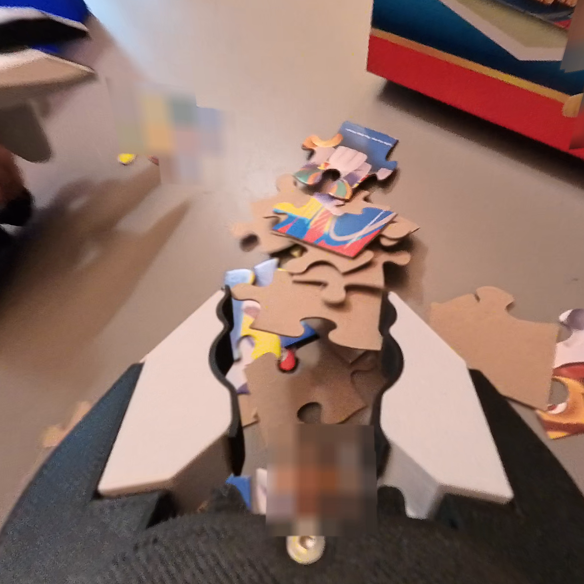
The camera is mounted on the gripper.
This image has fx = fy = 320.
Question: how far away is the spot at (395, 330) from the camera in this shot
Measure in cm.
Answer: about 10.2 centimetres

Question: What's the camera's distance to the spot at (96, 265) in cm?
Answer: about 26.3 centimetres

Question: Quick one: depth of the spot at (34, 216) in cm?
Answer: about 30.8 centimetres

